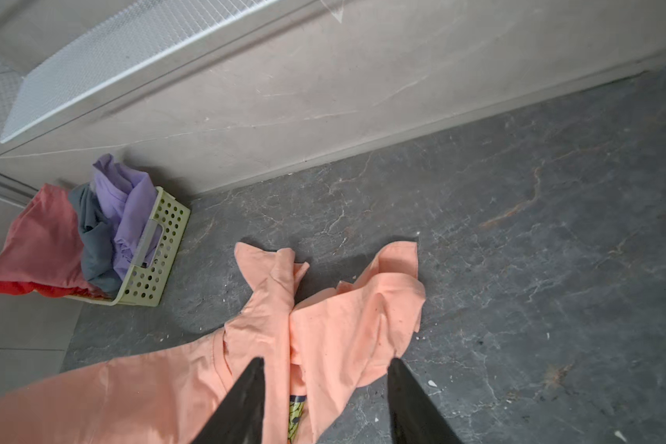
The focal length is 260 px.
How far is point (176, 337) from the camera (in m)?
0.458
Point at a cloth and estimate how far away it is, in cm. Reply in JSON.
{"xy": [94, 227], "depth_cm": 42.8}
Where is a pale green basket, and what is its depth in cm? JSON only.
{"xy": [141, 290], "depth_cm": 46.7}
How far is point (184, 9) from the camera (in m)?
0.240
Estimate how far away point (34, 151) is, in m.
0.487
